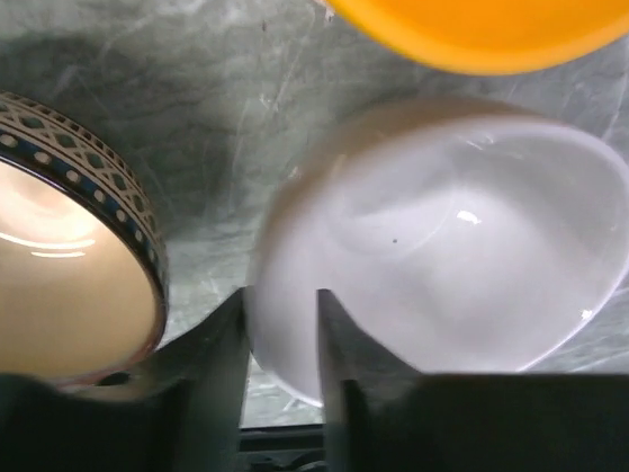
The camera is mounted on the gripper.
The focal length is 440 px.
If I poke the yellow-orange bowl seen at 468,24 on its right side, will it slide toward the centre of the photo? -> Yes.
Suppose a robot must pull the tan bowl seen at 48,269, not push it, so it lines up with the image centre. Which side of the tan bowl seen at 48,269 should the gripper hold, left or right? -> Right.
